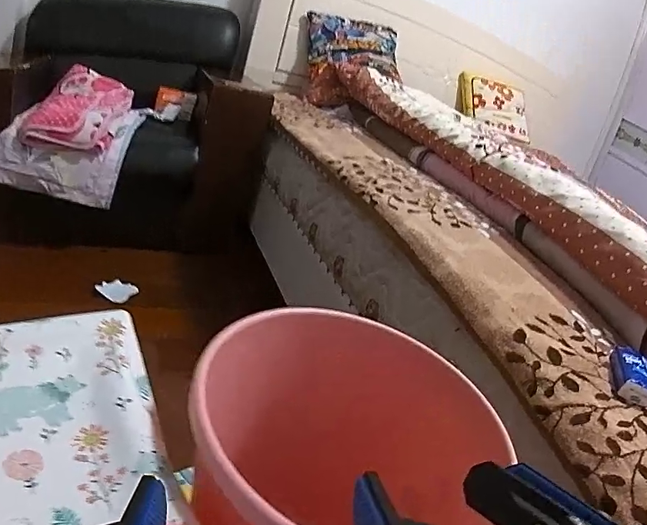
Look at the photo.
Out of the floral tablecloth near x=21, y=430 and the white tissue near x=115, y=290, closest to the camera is the floral tablecloth.
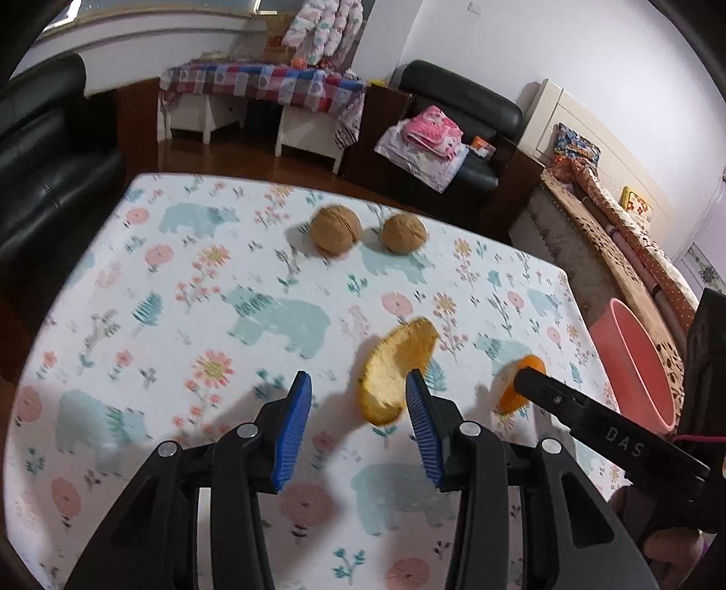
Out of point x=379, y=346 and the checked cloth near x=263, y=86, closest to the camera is point x=379, y=346.
